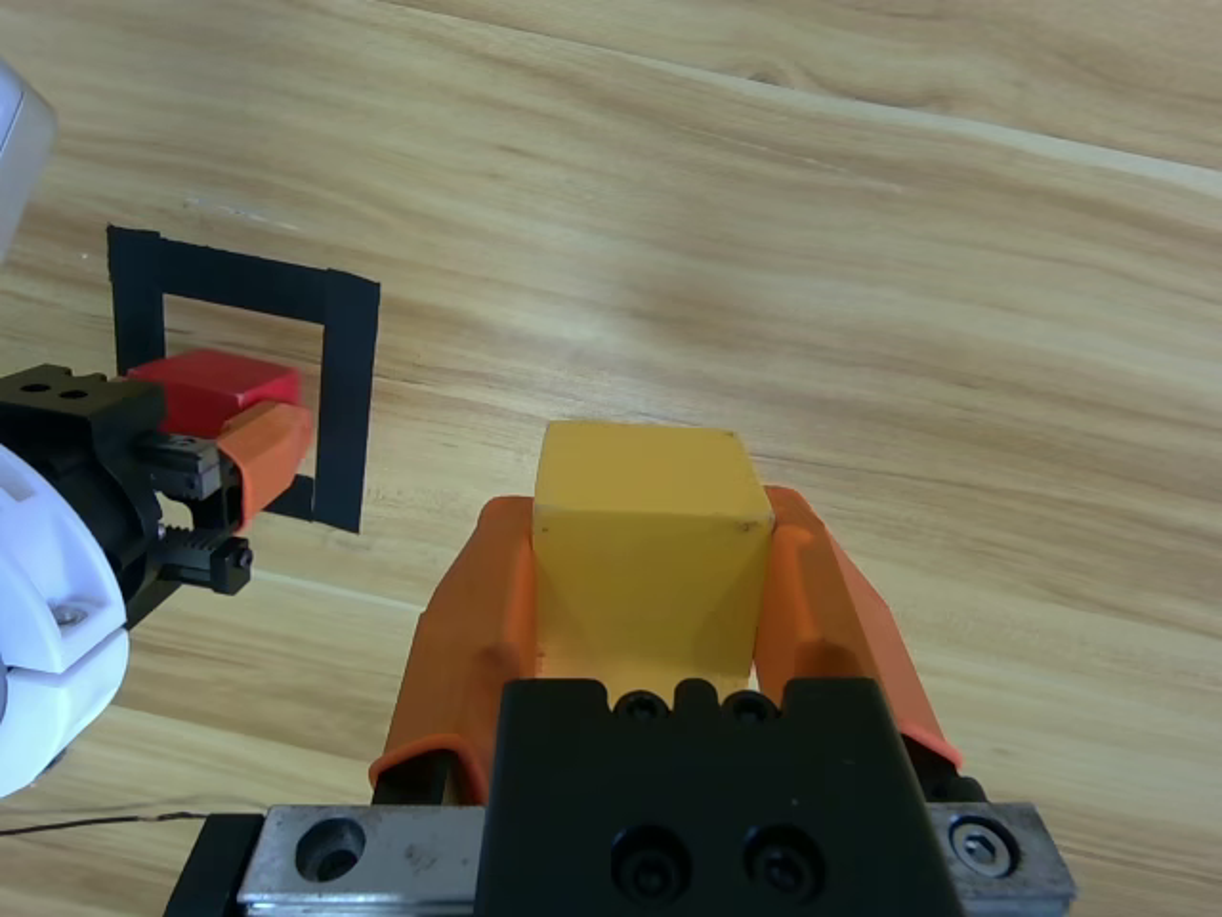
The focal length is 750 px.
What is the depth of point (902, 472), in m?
0.275
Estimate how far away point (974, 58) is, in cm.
22.5
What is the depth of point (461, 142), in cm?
24.7
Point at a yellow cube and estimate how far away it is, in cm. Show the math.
Position in the image: (652, 514)
Edges: (537, 558), (763, 571)
Size in the image = sqrt((763 - 537)**2 + (571 - 558)**2) = 226 px
Physical size ~ 3.9 cm
Distance = focal length * physical size / size in the image = 750 * 3.9 / 226 = 12.9 cm
